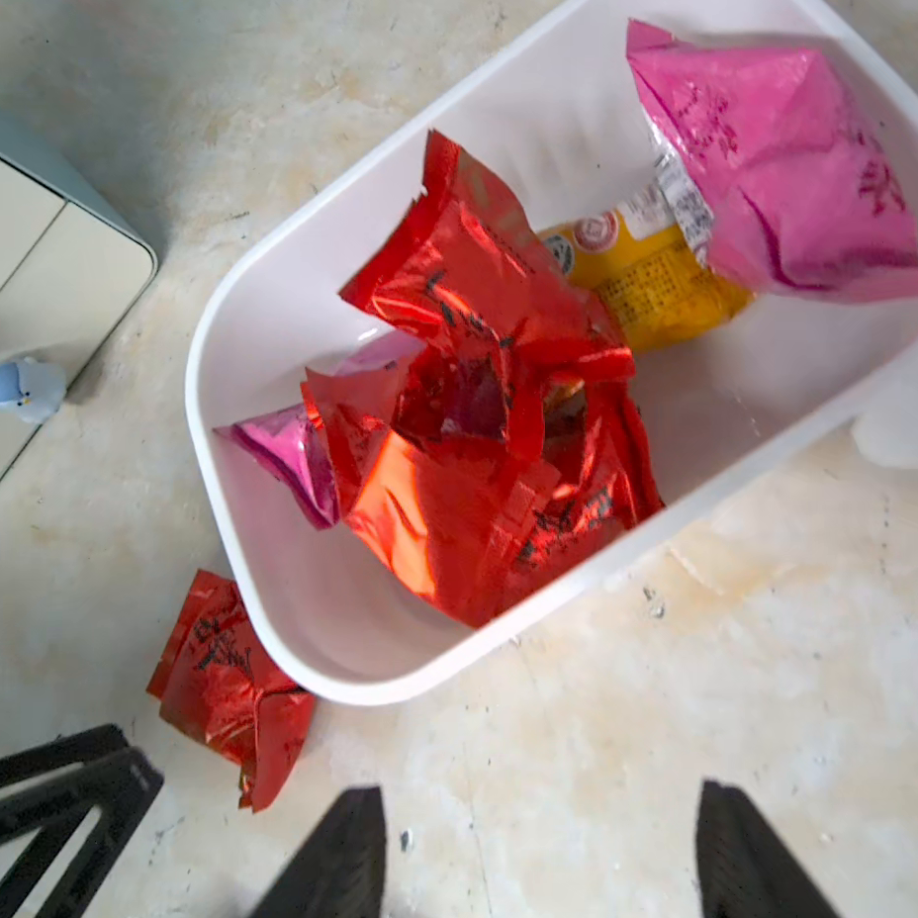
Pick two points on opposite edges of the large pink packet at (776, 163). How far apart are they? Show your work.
Actual size: about 6.0 cm
Opposite edges: (681, 217), (865, 114)
Apparent size = sqrt((865 - 681)^2 + (217 - 114)^2) = 211 px
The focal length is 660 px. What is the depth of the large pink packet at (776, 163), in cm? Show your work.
Distance from the camera = focal length * actual size / apparent size = 660 * 6.0 / 211 = 18.8 cm
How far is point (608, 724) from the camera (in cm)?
23.5
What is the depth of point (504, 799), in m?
0.240
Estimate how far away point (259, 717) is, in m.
0.234
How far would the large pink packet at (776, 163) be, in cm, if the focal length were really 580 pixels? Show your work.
Distance from the camera = focal length * actual size / apparent size = 580 * 6.0 / 211 = 16.5 cm
